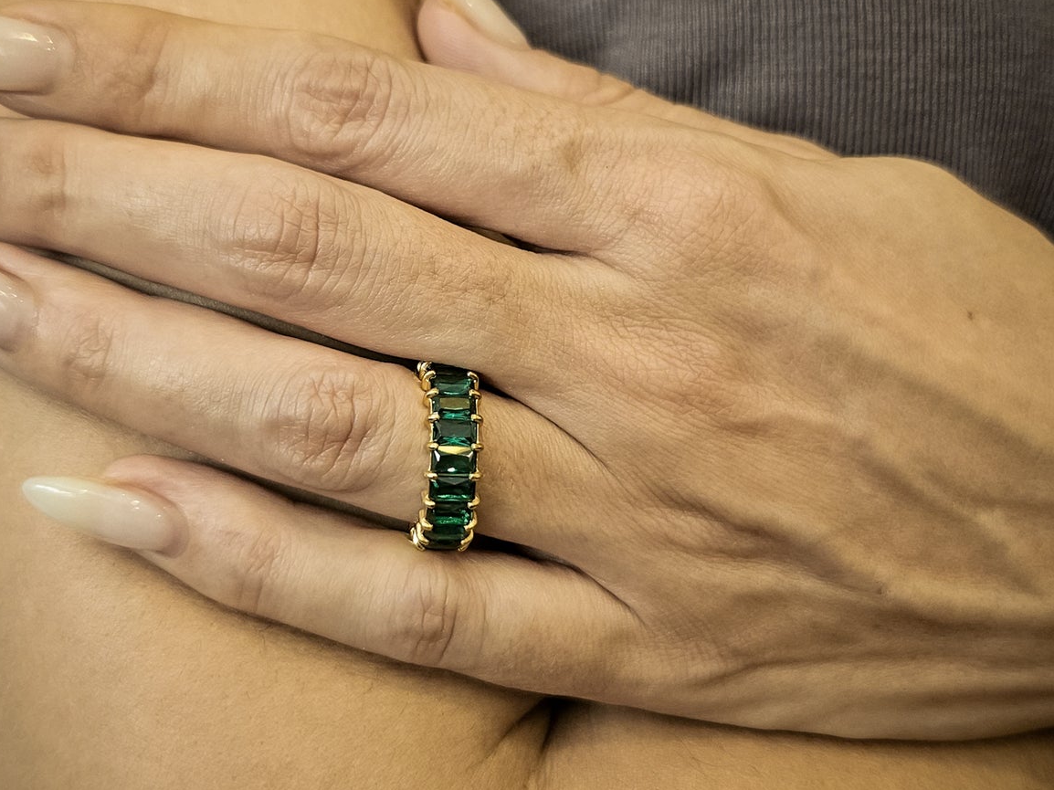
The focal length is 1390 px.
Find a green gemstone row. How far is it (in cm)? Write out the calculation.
Position in the image: (450, 458)
Opposite edges: (447, 549), (455, 367)
Apparent size = √((455 − 447)² + (549 − 367)²) = 182 px
True size ≈ 2.1 cm
Distance from the camera = focal length × true size / apparent size = 1390 × 2.1 / 182 = 16.0 cm
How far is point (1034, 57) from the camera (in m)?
0.201
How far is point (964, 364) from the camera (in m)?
0.184
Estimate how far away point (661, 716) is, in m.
0.179
